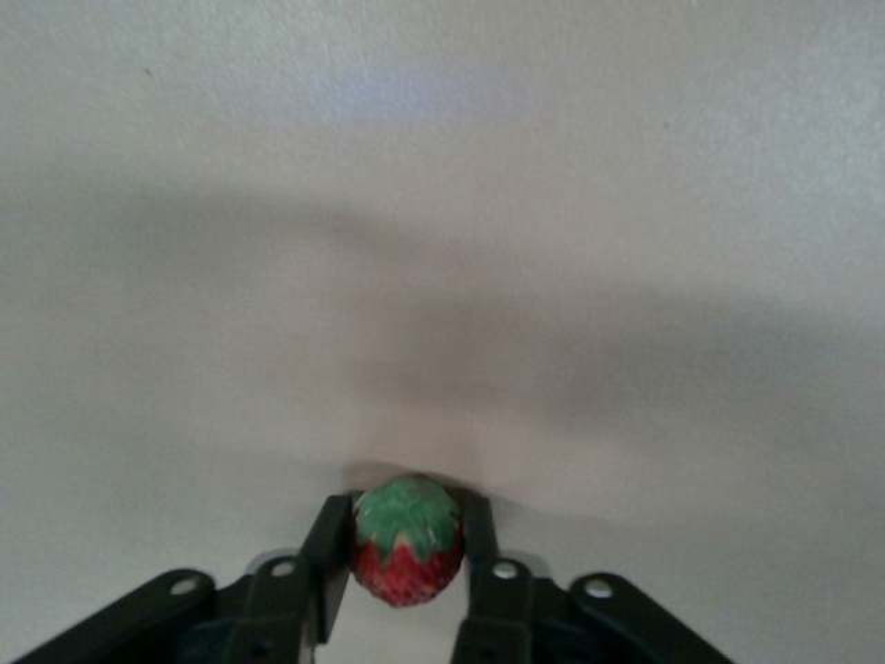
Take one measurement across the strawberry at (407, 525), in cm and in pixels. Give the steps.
Physical size ≈ 3.2 cm
Opposite edges: (407, 477), (407, 605)
Size in pixels = 605 - 477 = 128 px
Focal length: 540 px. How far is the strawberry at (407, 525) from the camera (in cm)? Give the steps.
Distance from the camera = focal length * physical size / size in pixels = 540 * 3.2 / 128 = 13.5 cm
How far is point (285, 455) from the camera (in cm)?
15.7
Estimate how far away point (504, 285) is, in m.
0.139
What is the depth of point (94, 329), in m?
0.150
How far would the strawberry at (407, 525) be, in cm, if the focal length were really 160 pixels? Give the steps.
Distance from the camera = focal length * physical size / size in pixels = 160 * 3.2 / 128 = 4.0 cm
